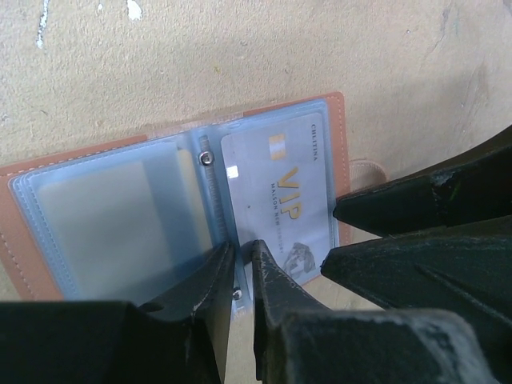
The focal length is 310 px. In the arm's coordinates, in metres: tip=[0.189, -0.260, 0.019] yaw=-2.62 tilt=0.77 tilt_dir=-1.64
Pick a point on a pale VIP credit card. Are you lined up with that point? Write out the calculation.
Pale VIP credit card: at (280, 196)
Going straight down, the gripper lands at: (242, 247)
Error right in the image ≈ 0.019 m
Error up in the image ≈ 0.024 m
Image right, in the arm's axes = (cos(yaw), sin(yaw)) = (cos(-2.62), sin(-2.62)) = (-0.867, -0.498)
Image up, in the arm's axes = (-sin(yaw), cos(yaw)) = (0.498, -0.867)
Move = error right · image right + error up · image up = 0.019 · (-0.867, -0.498) + 0.024 · (0.498, -0.867) = (-0.005, -0.030) m
New position = tip + move = (0.189, -0.260) + (-0.005, -0.030) = (0.184, -0.290) m
Length of the move = √((-0.005)² + (-0.030)²) = 0.030 m
Lined up (within 0.02 m)? 0.030 ≥ 0.02, so no
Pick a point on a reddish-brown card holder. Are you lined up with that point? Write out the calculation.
Reddish-brown card holder: at (342, 136)
Going straight down, the gripper lands at: (242, 247)
Error right in the image ≈ 0.065 m
Error up in the image ≈ 0.051 m
Image right, in the arm's axes = (cos(yaw), sin(yaw)) = (cos(-2.62), sin(-2.62)) = (-0.867, -0.498)
Image up, in the arm's axes = (-sin(yaw), cos(yaw)) = (0.498, -0.867)
Move = error right · image right + error up · image up = 0.065 · (-0.867, -0.498) + 0.051 · (0.498, -0.867) = (-0.031, -0.077) m
New position = tip + move = (0.189, -0.260) + (-0.031, -0.077) = (0.158, -0.337) m
Length of the move = √((-0.031)² + (-0.077)²) = 0.083 m
Lined up (within 0.02 m)? 0.083 ≥ 0.02, so no
